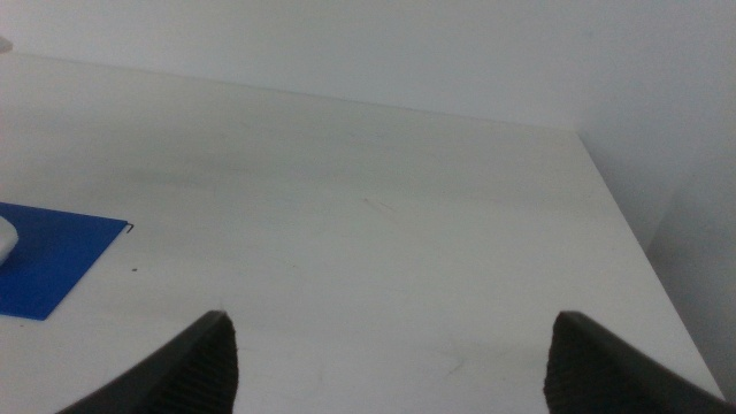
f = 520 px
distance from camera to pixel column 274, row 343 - 12.1 inches.
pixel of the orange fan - Orange fan not found.
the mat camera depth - 13.6 inches.
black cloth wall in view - NO.
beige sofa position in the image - Beige sofa not found.
